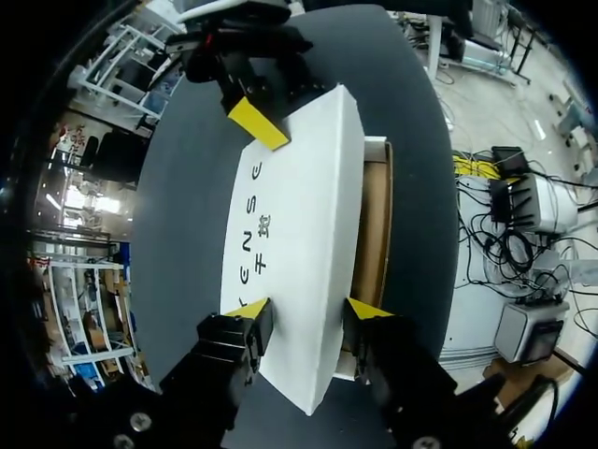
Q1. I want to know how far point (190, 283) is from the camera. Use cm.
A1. 26

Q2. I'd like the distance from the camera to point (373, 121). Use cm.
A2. 18

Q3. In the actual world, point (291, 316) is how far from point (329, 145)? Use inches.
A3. 4

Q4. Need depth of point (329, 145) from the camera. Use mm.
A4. 100

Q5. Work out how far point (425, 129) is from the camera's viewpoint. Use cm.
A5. 16

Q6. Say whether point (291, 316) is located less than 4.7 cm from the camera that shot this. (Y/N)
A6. N

